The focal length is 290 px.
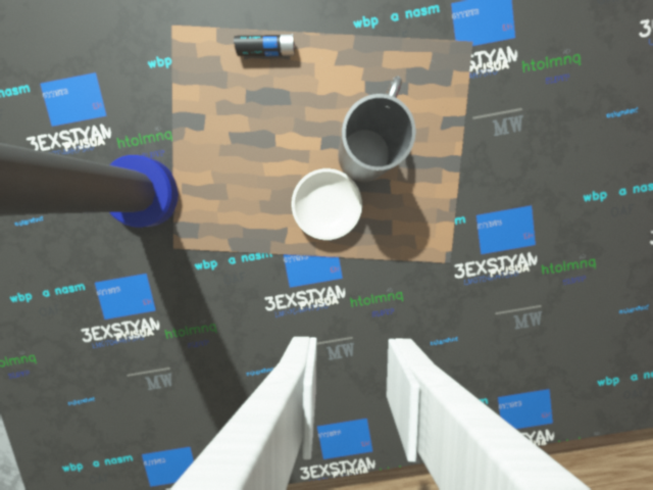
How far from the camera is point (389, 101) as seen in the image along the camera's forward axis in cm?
27.0

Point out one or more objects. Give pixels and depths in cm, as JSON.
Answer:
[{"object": "mug", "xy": [375, 135], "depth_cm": 37.1}, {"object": "bowl", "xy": [327, 204], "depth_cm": 38.1}, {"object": "battery", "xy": [264, 45], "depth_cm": 34.4}]

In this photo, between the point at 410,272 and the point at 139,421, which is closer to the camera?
the point at 410,272

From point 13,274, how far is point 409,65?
23.48 inches

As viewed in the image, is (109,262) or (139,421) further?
(139,421)

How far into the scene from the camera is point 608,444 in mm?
527

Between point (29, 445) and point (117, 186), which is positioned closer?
point (117, 186)

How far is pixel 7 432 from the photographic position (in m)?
0.426

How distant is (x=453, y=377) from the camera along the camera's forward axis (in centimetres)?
41.3

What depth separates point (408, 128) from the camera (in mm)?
277

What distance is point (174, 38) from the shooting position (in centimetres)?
36.2

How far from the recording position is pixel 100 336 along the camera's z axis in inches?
16.10

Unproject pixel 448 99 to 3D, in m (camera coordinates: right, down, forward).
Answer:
(0.155, -0.184, 0.369)

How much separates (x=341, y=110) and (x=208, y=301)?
1.018 feet

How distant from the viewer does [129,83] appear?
0.370 meters

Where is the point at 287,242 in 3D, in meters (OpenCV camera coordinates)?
(-0.053, -0.003, 0.391)

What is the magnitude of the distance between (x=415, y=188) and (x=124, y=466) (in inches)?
22.87

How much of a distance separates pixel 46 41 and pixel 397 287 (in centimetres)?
54.8
